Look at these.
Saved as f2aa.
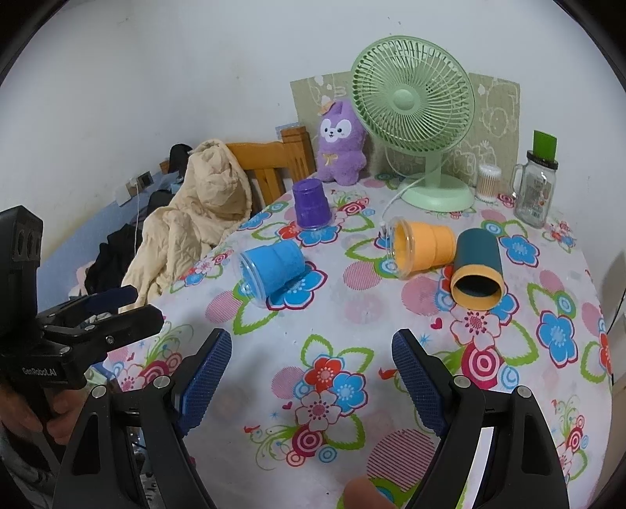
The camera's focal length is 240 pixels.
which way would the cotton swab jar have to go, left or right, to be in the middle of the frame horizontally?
left
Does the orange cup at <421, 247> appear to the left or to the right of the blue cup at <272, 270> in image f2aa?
right
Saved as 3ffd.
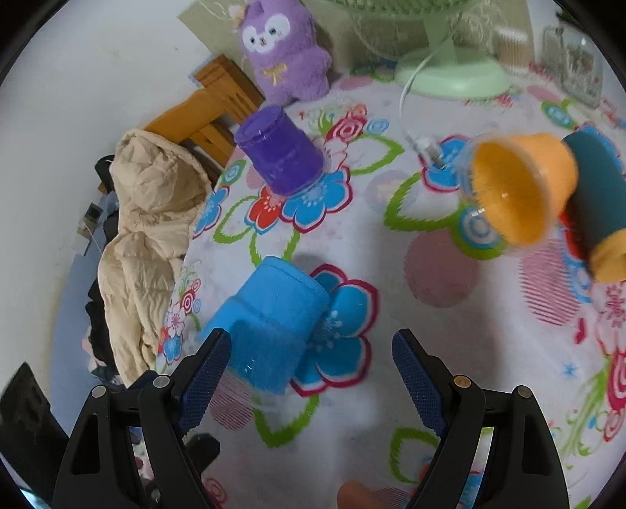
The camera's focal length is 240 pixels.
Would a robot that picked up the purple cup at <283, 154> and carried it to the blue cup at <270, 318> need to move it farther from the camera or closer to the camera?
closer
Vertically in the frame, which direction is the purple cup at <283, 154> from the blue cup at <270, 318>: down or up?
up
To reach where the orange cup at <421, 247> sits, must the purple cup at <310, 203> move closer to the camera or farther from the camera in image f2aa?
closer
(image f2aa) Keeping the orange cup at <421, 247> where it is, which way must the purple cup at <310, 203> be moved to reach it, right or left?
right
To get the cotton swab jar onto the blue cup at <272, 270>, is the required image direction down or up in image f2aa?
down
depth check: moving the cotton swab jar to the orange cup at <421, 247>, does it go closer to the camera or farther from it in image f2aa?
closer
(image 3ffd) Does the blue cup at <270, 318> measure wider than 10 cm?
nope
